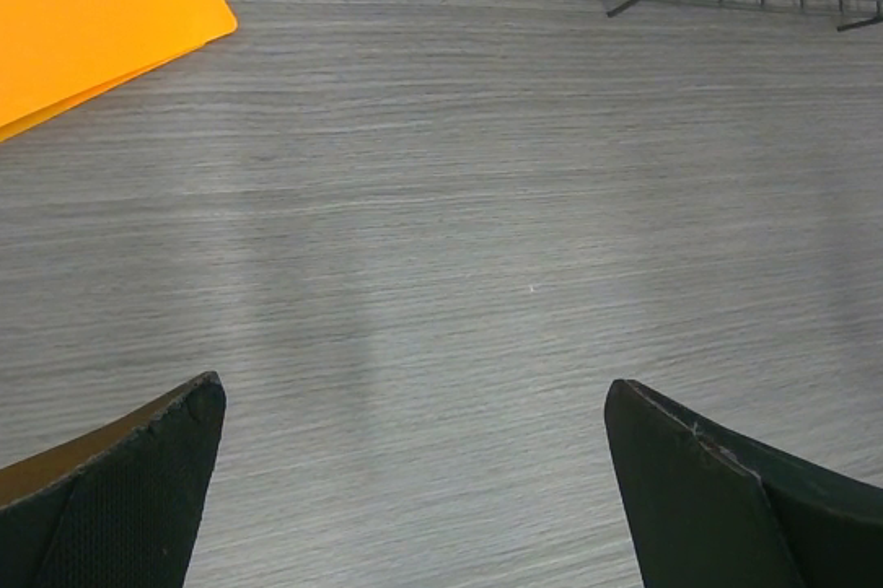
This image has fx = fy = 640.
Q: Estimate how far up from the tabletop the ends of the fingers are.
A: 16.0 cm
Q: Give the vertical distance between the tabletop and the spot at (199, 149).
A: 0.0 cm
